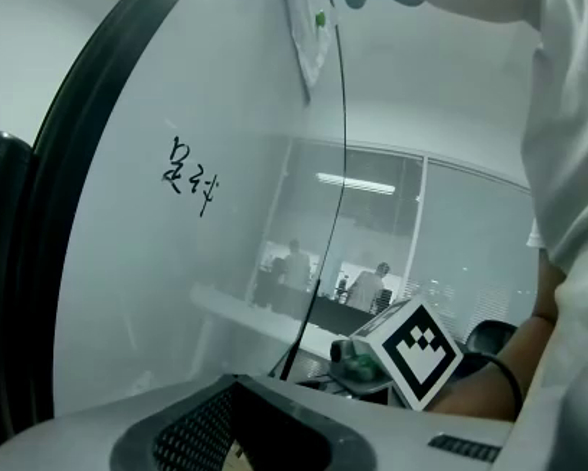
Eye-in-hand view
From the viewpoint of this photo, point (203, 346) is 16.4 centimeters away.
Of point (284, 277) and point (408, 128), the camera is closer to point (284, 277).
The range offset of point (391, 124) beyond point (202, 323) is 182.7 centimeters.
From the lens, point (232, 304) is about 20.4 centimeters away.
